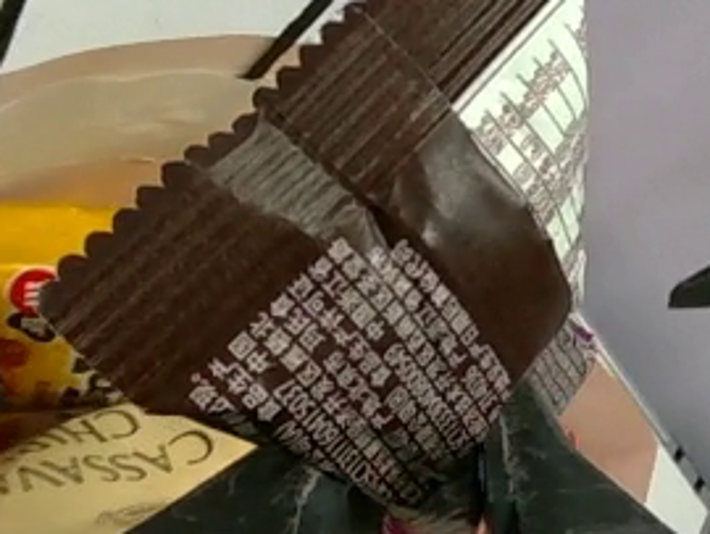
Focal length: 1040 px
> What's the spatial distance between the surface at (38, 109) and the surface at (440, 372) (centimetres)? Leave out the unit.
12.2
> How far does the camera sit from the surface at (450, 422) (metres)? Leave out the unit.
0.112
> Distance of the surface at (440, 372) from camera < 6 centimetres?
Nope.
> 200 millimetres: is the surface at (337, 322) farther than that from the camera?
Nope.
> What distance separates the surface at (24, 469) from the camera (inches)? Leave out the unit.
9.4
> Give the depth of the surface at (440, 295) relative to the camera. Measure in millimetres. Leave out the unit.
105
